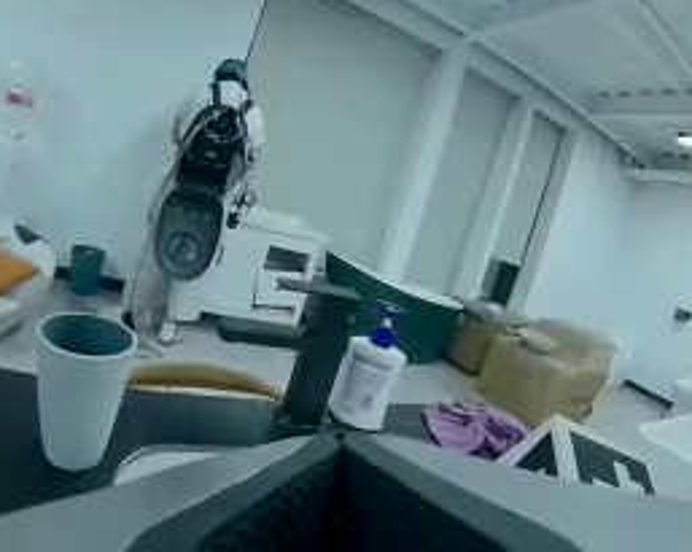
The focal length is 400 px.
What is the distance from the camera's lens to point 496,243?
404.0 centimetres

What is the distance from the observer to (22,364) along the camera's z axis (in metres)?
1.457

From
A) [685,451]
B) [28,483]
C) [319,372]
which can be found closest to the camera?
[28,483]

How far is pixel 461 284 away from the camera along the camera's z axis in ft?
12.784

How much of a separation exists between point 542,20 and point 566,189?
6.887ft

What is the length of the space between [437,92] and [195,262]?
248.0cm

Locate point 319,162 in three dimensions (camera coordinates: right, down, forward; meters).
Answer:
(-0.208, -0.876, 3.053)

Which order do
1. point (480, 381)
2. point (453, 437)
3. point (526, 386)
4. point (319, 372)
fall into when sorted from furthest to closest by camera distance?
1. point (480, 381)
2. point (526, 386)
3. point (453, 437)
4. point (319, 372)

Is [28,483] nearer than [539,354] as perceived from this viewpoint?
Yes

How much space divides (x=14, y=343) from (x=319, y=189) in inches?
89.81

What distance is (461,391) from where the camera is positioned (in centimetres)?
289.6

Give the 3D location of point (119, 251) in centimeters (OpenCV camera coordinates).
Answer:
(-152.3, -14.1, 251.5)

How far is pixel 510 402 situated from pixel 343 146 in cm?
228.9

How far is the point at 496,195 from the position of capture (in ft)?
12.113

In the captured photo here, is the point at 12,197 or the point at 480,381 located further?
the point at 480,381

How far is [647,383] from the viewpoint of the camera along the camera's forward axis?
4014mm

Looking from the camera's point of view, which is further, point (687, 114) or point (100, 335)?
point (687, 114)

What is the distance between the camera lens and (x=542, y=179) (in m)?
4.062

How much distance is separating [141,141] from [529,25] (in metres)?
2.861

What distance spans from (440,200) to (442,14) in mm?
1590

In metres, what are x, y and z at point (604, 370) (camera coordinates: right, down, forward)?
(1.954, 0.748, 2.806)

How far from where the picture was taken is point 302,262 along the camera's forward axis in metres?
2.592

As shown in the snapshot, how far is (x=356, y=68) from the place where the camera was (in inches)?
116.06
